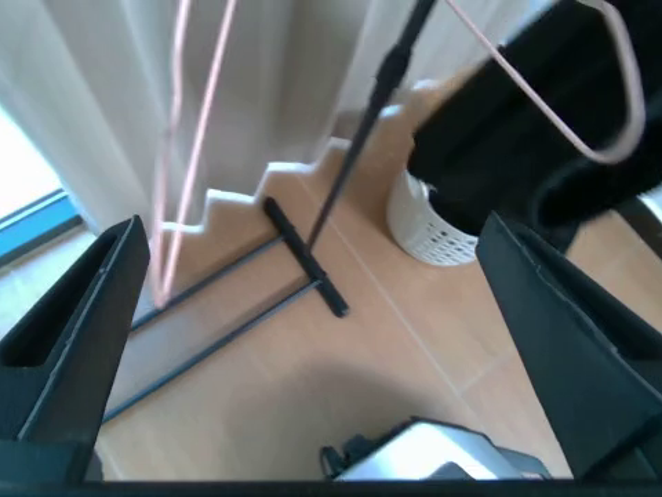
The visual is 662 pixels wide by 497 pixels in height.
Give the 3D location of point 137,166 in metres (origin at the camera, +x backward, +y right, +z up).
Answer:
(-0.897, -0.400, 0.171)

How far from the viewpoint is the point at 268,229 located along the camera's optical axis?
1.33 meters

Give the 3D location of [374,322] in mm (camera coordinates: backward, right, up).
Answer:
(-1302, 120, -208)

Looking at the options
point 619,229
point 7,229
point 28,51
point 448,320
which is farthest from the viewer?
point 619,229

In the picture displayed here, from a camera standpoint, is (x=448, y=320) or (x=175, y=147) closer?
(x=175, y=147)

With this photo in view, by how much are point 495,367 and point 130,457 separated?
100.5cm

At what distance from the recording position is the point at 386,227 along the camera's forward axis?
4.605 feet

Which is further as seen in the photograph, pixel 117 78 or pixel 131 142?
pixel 131 142

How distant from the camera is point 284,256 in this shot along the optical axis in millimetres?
1314

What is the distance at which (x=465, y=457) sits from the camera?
98.3cm

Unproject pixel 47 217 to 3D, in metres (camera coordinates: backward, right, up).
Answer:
(-1.139, -0.761, 0.084)

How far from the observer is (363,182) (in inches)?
56.61

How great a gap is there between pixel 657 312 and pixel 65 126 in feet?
5.44

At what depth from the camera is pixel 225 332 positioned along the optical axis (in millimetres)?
1214

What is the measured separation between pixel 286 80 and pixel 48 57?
0.55 metres

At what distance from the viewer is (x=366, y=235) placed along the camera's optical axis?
138.2cm

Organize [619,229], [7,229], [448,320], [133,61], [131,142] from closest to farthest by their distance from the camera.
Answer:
[133,61]
[131,142]
[7,229]
[448,320]
[619,229]

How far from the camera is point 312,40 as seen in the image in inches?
35.63

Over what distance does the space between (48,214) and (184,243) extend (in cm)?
36.6

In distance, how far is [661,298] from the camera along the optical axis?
4.901 feet

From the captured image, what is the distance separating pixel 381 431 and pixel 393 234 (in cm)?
55.0

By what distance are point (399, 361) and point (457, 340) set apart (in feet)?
0.60

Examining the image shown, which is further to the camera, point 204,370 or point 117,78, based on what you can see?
point 204,370
